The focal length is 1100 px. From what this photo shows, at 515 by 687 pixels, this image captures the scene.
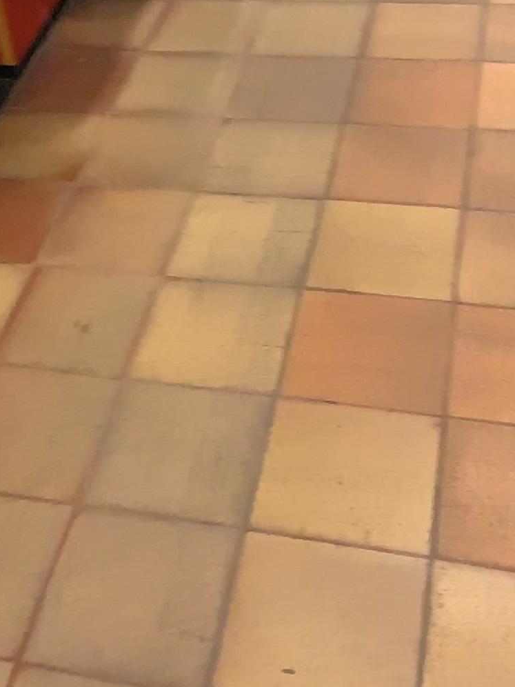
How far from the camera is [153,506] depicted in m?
1.61

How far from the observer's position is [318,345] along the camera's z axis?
180 cm

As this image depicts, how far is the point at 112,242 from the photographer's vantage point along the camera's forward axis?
6.65 ft

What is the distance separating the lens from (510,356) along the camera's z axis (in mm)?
1770

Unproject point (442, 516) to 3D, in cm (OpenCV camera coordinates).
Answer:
(25, 24, 157)

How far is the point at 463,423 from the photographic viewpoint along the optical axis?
66.1 inches

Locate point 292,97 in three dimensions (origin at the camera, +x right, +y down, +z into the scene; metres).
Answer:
(0.08, -0.52, 2.32)

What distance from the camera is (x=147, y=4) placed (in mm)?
2625

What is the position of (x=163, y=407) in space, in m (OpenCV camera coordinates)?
(-0.15, 0.10, 1.73)

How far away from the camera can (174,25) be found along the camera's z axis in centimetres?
256

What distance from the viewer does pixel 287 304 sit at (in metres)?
1.88

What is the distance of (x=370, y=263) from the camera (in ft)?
6.36
